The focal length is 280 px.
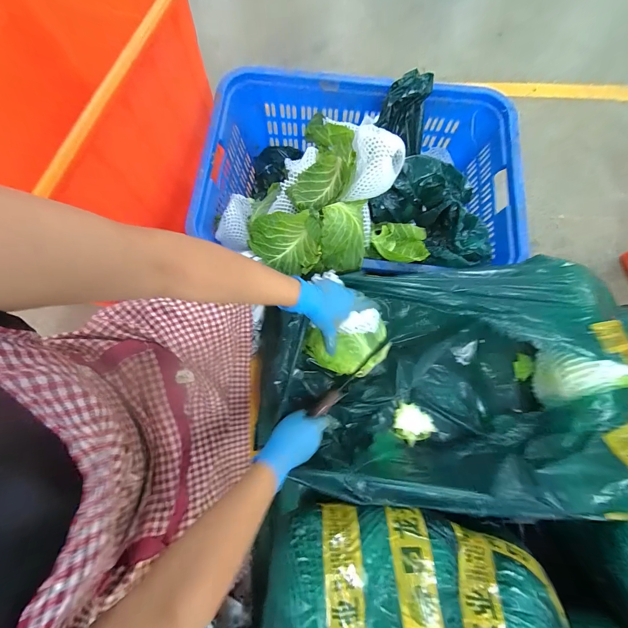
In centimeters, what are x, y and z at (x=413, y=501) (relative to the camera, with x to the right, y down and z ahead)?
(16.2, 30.5, 45.8)

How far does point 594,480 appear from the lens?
16.44 inches

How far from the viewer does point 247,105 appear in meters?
0.837

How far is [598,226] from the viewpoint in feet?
3.469

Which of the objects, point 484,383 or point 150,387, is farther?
point 484,383

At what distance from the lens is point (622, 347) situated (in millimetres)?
466

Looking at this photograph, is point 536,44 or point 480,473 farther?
point 536,44

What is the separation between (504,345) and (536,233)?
2.629ft

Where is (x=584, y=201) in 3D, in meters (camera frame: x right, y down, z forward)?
(1.042, -0.435, 1.083)

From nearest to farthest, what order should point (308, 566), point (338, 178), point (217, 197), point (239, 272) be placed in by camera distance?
point (239, 272), point (308, 566), point (338, 178), point (217, 197)

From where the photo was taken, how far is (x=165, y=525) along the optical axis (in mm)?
396

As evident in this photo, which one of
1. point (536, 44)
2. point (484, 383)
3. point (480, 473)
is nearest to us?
point (480, 473)

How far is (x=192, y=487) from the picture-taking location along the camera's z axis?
18.49 inches

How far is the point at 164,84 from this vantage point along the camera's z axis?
2.180 feet

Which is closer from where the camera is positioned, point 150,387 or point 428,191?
point 150,387

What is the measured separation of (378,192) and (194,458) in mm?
657

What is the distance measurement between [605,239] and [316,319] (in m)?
1.298

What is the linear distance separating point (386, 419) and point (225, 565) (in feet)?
1.176

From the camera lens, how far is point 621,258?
1065 mm

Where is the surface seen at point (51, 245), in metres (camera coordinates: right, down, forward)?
(-0.187, -0.049, 0.200)

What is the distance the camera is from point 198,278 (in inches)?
12.31

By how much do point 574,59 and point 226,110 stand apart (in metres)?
1.638

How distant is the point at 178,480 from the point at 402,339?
463mm
